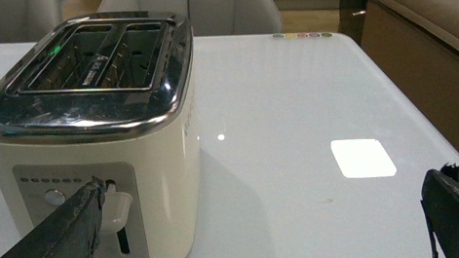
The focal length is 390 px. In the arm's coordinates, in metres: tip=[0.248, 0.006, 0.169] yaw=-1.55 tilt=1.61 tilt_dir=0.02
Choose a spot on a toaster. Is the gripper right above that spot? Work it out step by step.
Toaster: at (93, 140)
Spot straight below the gripper: below the picture
Error right in the picture ≈ -0.090 m
Error up in the picture ≈ 0.132 m
Picture right, in the arm's axes = (cos(yaw), sin(yaw)) = (cos(-1.55), sin(-1.55)) = (0.021, -1.000)
Picture up, in the arm's axes = (-sin(yaw), cos(yaw)) = (1.000, 0.021)
Move = error right · picture right + error up · picture up = -0.090 · (0.021, -1.000) + 0.132 · (1.000, 0.021) = (0.130, 0.093) m
New position = tip + move = (0.248, 0.006) + (0.130, 0.093) = (0.378, 0.099) m
Distance to move = √(0.130² + 0.093²) = 0.160 m
Lined up (within 0.02 m)? 0.160 ≥ 0.02, so no
